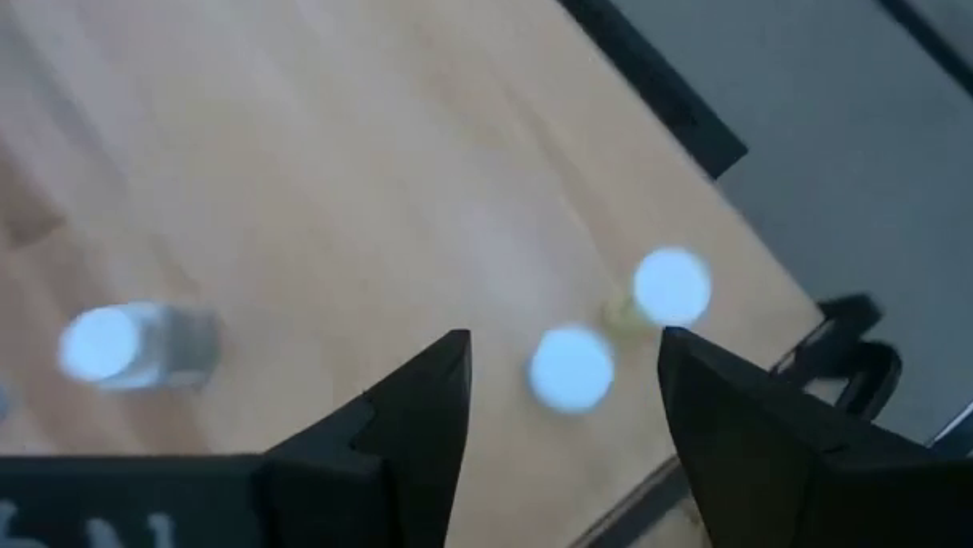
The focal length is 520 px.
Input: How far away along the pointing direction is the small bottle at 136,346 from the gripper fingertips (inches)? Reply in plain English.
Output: The forward offset of the small bottle at 136,346 from the gripper's fingertips along the gripper's axis is 5.8 inches.
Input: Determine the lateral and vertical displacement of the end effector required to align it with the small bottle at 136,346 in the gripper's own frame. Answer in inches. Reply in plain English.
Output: The sideways and vertical offset from the gripper's axis to the small bottle at 136,346 is 8.6 inches left and 3.3 inches down.
